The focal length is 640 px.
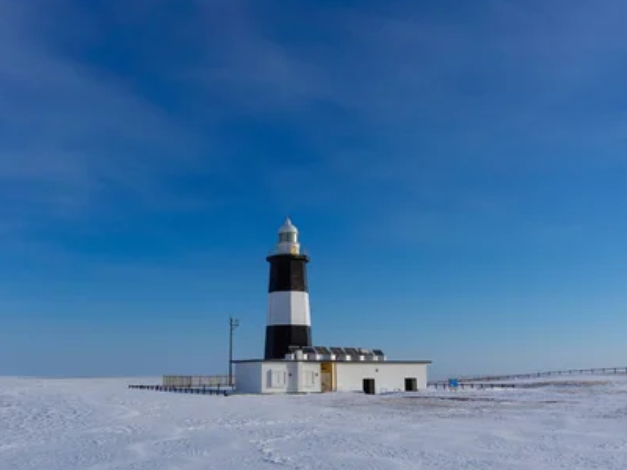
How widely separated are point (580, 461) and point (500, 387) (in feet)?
113

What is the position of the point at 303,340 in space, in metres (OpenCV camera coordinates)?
(-0.66, 6.71, 40.09)

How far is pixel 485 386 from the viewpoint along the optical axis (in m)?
47.6

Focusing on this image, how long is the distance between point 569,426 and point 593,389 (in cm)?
2611

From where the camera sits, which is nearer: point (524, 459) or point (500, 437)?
point (524, 459)

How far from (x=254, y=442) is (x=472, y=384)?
125ft

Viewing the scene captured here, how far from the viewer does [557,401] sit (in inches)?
1201

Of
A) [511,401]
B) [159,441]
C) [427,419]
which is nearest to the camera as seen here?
[159,441]

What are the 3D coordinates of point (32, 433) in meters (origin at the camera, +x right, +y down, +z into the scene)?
(-7.57, 5.35, 16.75)

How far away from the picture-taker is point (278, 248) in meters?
41.5

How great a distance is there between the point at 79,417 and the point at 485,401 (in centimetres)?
1892

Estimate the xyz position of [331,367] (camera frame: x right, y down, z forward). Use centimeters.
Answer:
(106, 801, 3827)

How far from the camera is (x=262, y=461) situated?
13.0 meters

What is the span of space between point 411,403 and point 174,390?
16.2 m

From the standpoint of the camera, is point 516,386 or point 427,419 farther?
point 516,386

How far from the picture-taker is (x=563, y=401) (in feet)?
99.8

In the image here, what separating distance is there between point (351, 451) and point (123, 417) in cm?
943

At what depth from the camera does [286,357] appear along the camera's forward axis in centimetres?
3731

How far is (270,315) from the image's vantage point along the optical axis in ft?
134

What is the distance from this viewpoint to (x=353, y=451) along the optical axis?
14.0 meters

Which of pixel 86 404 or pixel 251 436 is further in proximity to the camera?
pixel 86 404

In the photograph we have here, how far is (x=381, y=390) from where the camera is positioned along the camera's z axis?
131ft

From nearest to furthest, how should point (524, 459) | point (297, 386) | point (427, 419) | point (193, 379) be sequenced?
point (524, 459) < point (427, 419) < point (297, 386) < point (193, 379)
